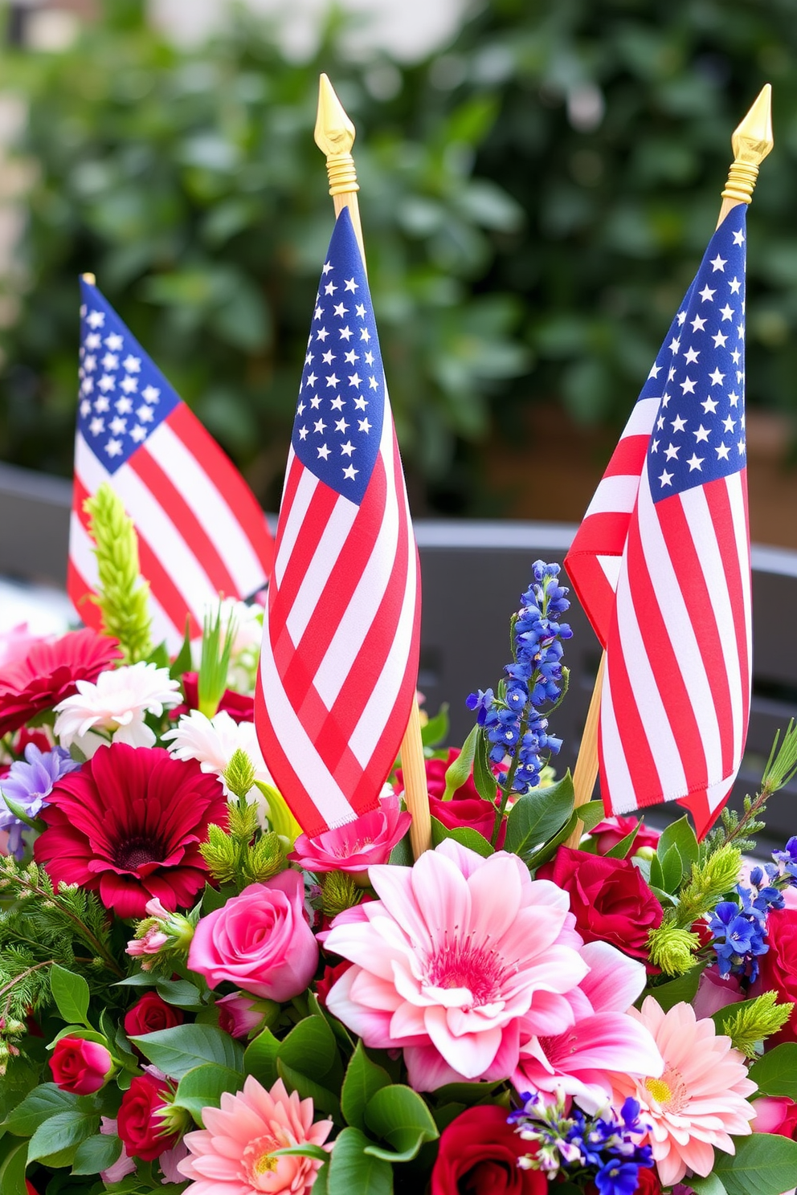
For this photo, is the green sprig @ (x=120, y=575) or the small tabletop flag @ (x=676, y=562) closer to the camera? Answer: That's the small tabletop flag.
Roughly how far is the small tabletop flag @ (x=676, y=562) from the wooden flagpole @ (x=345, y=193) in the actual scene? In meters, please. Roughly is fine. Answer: Around 0.20 m.
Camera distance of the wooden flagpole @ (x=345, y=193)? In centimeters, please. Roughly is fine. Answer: It's about 67 cm away.
